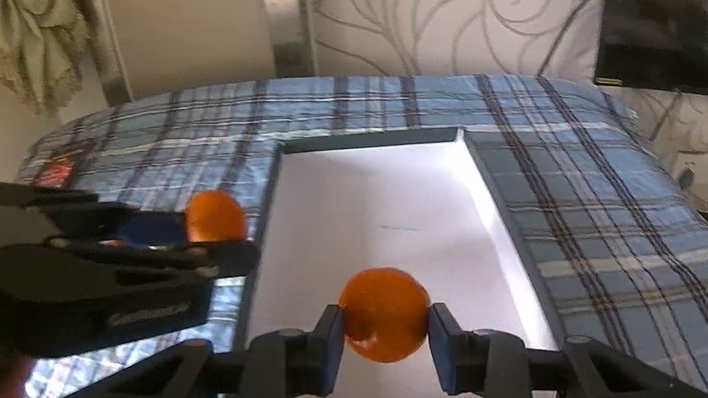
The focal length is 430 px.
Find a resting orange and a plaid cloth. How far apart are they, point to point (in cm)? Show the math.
Resting orange: at (383, 304), depth ≈ 13.9 cm
Plaid cloth: at (636, 274), depth ≈ 29.0 cm
Offset across the image ≈ 19.6 cm
Depth offset = 29.0 − 13.9 = 15.1 cm
Total distance = √(offset across the image² + depth offset²) = √(19.6² + 15.1²) = 24.7 cm
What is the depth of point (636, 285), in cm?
28.1
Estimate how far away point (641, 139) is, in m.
0.52
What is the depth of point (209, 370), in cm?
7.9
